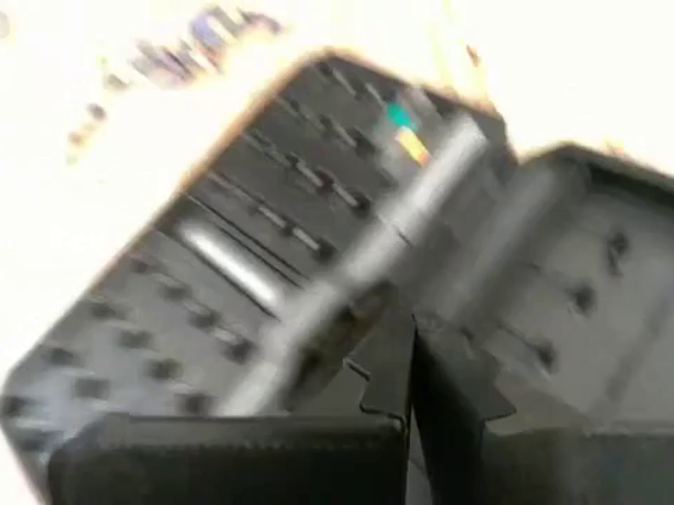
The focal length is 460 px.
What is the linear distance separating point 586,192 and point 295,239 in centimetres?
8.5

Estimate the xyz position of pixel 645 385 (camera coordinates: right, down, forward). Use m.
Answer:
(0.072, 0.031, 0.101)

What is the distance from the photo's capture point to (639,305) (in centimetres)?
10.9

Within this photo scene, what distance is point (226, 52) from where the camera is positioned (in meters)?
0.239

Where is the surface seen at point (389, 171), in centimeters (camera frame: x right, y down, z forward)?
(1.6, -2.4, 13.6)

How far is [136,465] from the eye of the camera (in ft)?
0.119

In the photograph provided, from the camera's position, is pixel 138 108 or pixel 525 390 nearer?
pixel 525 390

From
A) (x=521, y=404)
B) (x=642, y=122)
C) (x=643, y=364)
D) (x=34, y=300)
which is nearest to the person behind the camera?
(x=521, y=404)

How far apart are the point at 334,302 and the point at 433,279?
0.089ft

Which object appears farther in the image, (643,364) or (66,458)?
(643,364)

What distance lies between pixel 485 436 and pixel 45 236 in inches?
8.80

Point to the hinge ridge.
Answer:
(388, 303)

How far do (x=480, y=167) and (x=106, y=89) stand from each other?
8.86 inches

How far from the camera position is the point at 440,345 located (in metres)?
0.081

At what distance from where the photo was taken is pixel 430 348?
0.081 metres

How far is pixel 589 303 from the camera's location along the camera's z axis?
0.370 feet

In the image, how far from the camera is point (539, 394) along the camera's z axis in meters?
0.063

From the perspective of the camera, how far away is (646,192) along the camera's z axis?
4.72 inches
